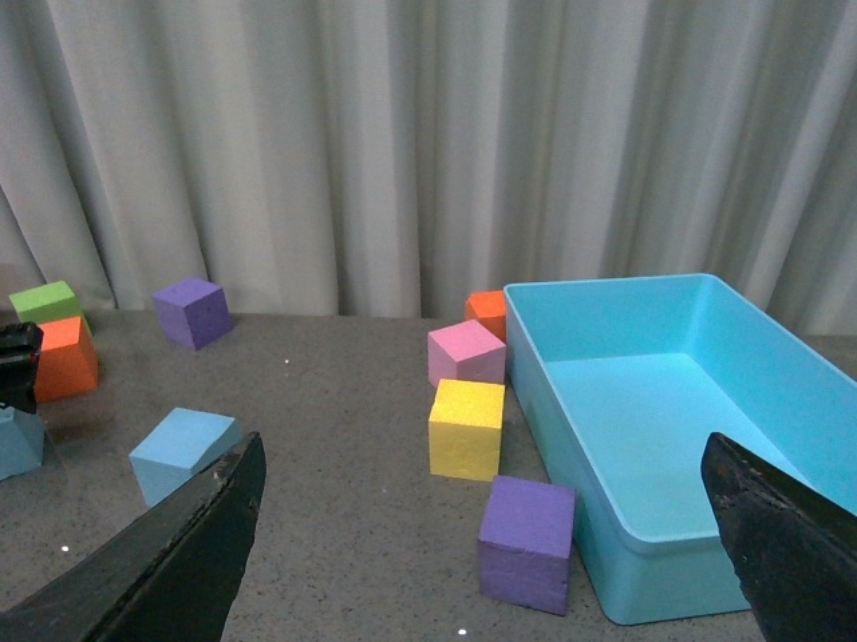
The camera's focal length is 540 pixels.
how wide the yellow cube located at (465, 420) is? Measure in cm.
5.8

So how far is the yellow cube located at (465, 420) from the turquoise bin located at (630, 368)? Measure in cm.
26.7

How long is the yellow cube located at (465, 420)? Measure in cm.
8.2

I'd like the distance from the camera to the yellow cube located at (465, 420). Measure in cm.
42.6

